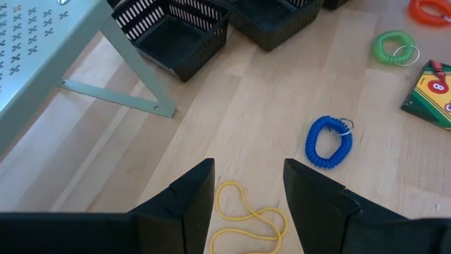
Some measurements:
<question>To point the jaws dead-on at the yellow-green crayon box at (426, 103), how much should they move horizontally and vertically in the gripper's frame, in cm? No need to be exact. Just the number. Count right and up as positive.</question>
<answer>20, 0</answer>
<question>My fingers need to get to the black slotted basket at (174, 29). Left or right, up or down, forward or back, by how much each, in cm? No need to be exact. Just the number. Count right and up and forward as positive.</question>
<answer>-10, 8, 30</answer>
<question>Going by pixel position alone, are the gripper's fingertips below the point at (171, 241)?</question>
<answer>no</answer>
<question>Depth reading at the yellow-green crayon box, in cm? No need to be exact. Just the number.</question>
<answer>23</answer>
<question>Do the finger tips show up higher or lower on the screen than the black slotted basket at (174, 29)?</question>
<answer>lower</answer>
